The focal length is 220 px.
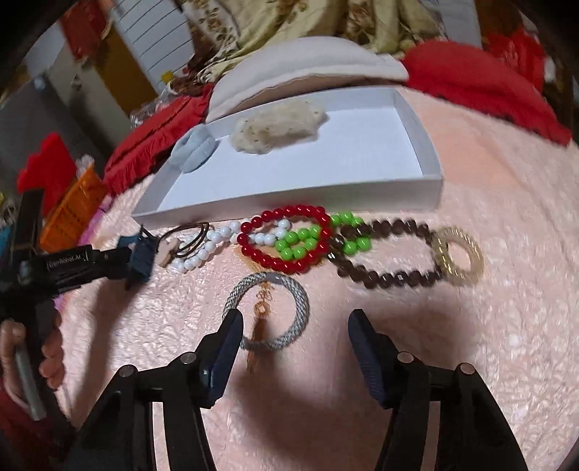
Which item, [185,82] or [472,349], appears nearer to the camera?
[472,349]

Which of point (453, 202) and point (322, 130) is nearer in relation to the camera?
point (453, 202)

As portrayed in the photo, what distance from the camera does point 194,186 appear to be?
0.262 meters

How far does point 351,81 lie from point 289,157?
23.0cm

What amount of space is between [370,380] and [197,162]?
0.326m

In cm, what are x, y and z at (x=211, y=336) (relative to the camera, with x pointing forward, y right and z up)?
(8.9, -3.5, -3.5)

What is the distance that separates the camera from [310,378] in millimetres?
111

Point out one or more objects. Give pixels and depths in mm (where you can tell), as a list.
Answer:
- tray [290,199]: 160 mm
- grey braided cord bracelet [267,314]

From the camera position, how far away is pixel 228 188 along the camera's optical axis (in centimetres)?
22.8

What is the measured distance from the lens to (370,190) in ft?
0.453

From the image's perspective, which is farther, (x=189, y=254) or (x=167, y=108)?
(x=167, y=108)

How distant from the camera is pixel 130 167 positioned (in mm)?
345

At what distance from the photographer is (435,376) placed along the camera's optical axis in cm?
6.5

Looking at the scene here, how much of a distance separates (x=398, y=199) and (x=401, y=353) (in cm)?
10.6

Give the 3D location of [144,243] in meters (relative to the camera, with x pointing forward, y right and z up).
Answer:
(0.207, -0.162, 0.015)

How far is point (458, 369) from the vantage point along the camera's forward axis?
0.062 meters

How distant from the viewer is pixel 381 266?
0.133 metres

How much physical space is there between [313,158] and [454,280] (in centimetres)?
17.1
